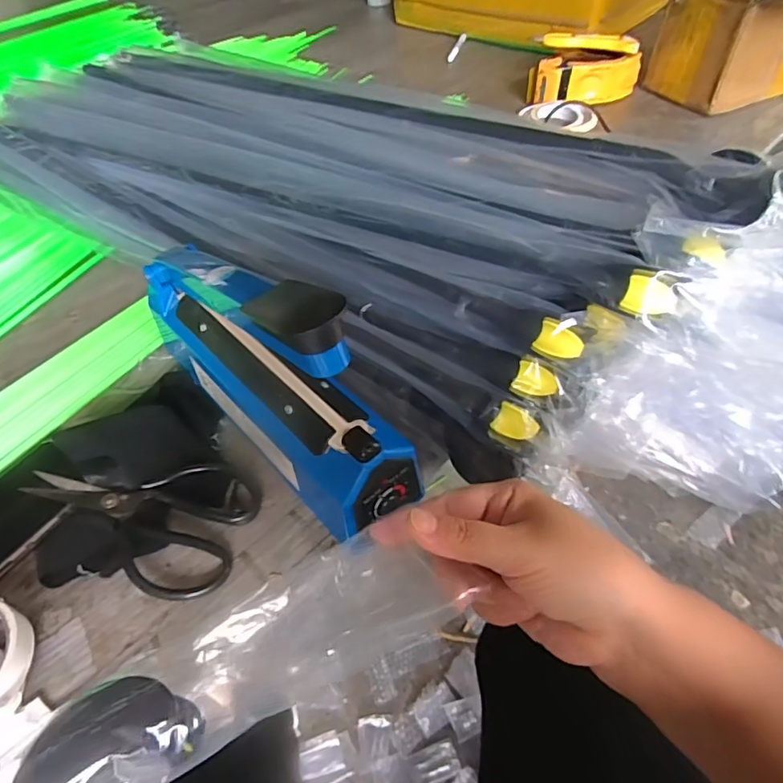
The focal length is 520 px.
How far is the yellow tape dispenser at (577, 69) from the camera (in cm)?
77.6
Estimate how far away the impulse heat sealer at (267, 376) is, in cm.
37.8
